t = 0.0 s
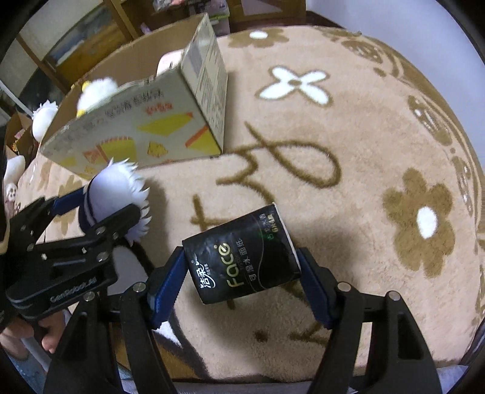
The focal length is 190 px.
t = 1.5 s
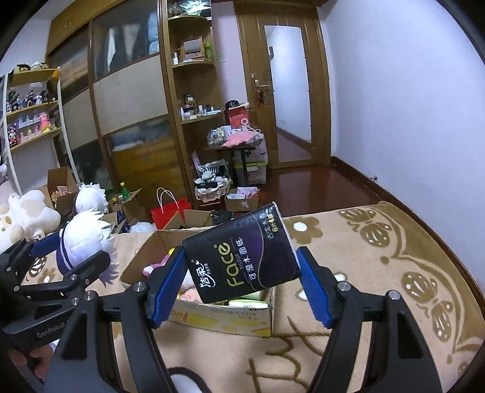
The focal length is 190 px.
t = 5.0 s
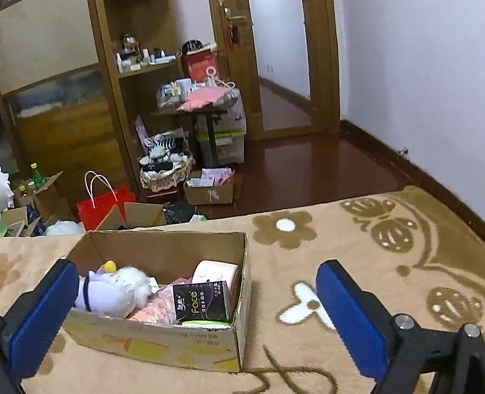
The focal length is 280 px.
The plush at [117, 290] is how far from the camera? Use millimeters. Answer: 275 mm
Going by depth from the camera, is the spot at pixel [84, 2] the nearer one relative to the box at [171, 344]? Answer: No
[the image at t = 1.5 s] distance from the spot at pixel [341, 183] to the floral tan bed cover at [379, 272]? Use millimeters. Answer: 1558 mm
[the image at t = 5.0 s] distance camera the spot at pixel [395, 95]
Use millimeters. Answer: 1448 mm
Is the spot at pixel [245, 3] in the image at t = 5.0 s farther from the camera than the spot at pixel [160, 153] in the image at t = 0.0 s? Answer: Yes
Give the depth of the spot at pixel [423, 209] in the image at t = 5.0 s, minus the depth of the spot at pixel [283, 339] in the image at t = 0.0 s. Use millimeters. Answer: 396 mm
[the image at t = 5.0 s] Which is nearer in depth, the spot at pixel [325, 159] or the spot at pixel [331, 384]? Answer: The spot at pixel [331, 384]
